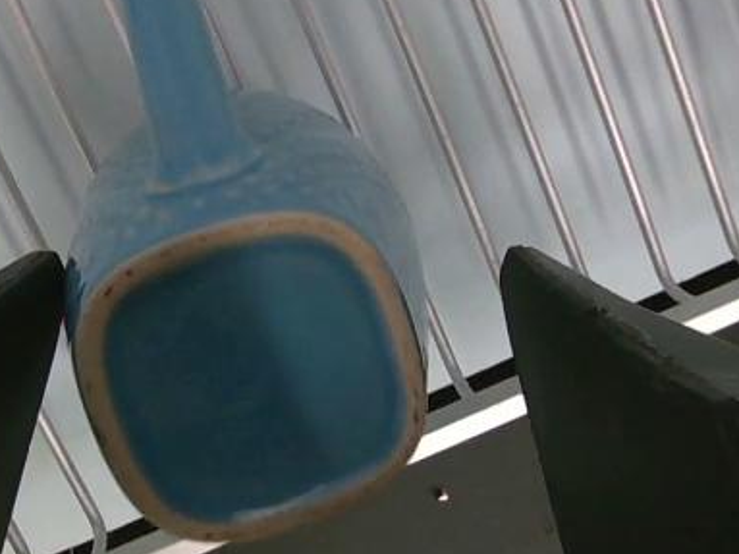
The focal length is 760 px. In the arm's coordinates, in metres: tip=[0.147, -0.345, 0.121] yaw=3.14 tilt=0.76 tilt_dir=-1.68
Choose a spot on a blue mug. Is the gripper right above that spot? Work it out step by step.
Blue mug: pixel (247, 288)
Spot straight below the gripper: (280, 267)
Offset right in the picture ≈ -0.008 m
Offset up in the picture ≈ 0.006 m (as if seen from straight overhead; perspective puts the point's pixel below the landing spot)
Picture right, in the arm's axes = (cos(yaw), sin(yaw)) = (cos(3.14), sin(3.14)) = (-1.000, 0.002)
Picture up, in the arm's axes = (-sin(yaw), cos(yaw)) = (-0.002, -1.000)
Move = offset right × picture right + offset up × picture up = -0.008 × (-1.000, 0.002) + 0.006 × (-0.002, -1.000) = (0.008, -0.006) m
New position = tip + move = (0.147, -0.345) + (0.008, -0.006) = (0.155, -0.351) m
Distance to move = √(0.008² + (-0.006)²) = 0.010 m
Lined up (within 0.02 m)? 0.010 < 0.02, so yes
